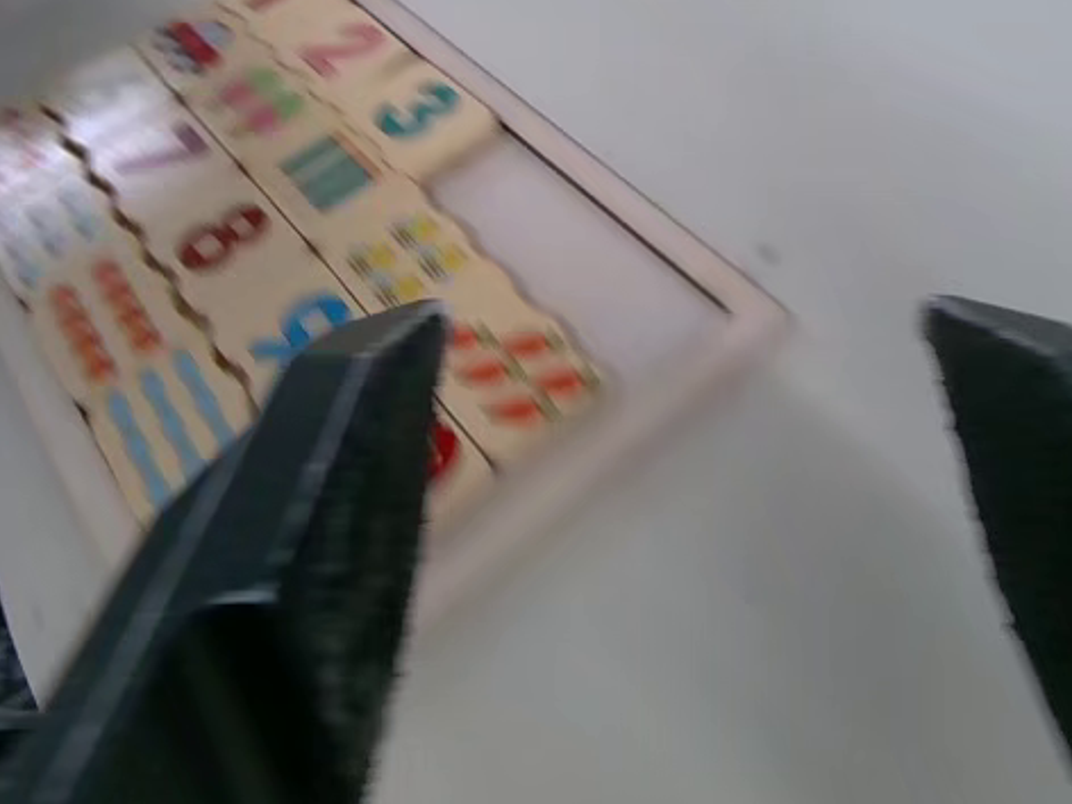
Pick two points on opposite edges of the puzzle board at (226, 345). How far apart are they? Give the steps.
True span ≈ 13.1 cm
Endpoints: (60, 476), (531, 108)
Apparent span = sqrt((531 - 60)^2 + (476 - 108)^2) = 598 px
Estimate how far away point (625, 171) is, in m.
0.213
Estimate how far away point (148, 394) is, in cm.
18.2
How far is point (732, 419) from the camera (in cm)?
17.1
